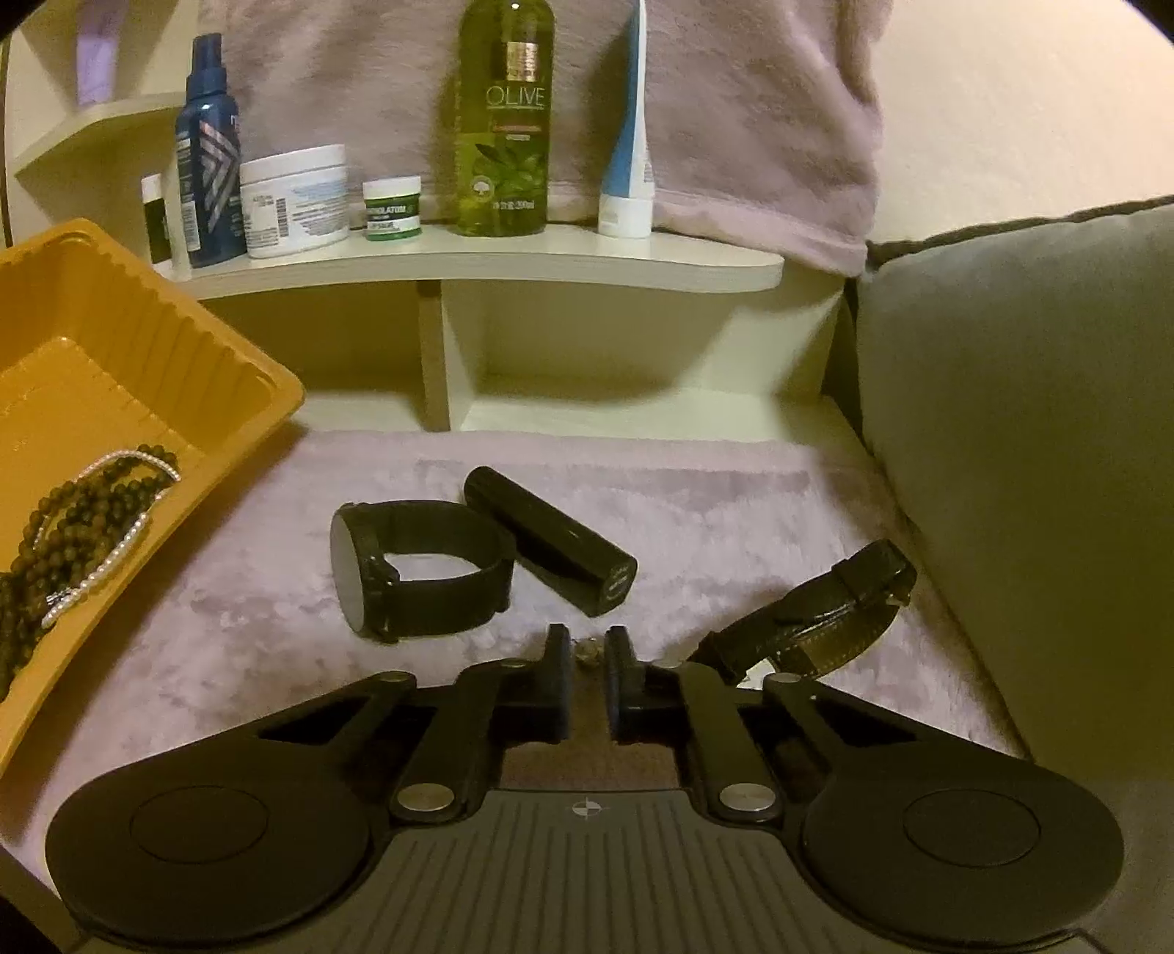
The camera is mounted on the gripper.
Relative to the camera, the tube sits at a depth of 19.0cm.
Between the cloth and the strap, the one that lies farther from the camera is the cloth.
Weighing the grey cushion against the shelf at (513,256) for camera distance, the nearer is the grey cushion.
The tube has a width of 2.5cm.
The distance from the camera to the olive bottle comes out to 21.1cm.
